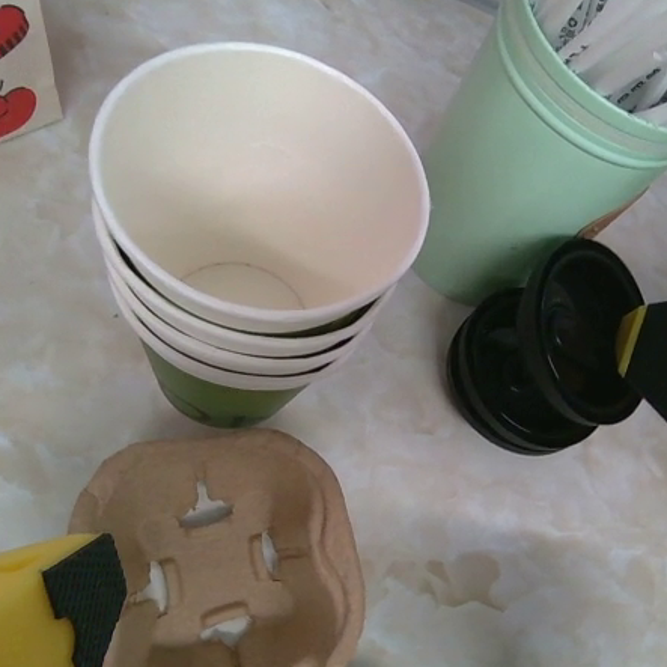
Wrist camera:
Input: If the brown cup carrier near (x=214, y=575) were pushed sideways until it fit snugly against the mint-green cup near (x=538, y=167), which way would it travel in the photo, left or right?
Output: right
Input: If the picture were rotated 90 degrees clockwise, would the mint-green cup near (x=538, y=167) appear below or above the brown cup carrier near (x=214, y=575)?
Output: below
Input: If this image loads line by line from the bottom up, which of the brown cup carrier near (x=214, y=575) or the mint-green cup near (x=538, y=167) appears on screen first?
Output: the brown cup carrier
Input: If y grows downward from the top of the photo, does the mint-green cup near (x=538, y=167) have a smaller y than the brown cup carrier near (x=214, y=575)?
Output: yes
